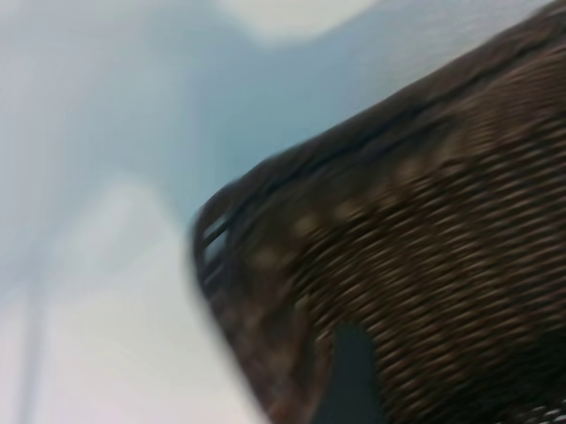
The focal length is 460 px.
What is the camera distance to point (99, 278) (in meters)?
0.224

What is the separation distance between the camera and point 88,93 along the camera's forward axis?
22.5cm

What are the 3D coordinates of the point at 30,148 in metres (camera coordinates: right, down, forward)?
(-0.124, -0.025, 0.221)

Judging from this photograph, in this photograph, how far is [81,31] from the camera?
225mm

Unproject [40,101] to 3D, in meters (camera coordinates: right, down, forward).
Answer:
(-0.120, -0.048, 0.222)

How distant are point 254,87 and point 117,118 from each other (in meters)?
0.070

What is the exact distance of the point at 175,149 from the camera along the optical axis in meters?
0.229

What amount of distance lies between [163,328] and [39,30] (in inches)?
6.18

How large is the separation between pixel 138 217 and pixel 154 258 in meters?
0.022

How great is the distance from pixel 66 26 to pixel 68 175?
72 mm

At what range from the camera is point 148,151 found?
0.228 m

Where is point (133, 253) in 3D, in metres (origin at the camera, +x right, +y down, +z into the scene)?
(-0.077, 0.027, 0.226)

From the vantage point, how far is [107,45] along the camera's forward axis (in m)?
0.227

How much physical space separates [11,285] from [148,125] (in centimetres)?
10.0

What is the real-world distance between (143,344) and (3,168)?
0.108 m

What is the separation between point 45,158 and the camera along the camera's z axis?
0.222 m

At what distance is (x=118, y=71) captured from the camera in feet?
0.745

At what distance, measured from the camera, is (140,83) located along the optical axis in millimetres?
228
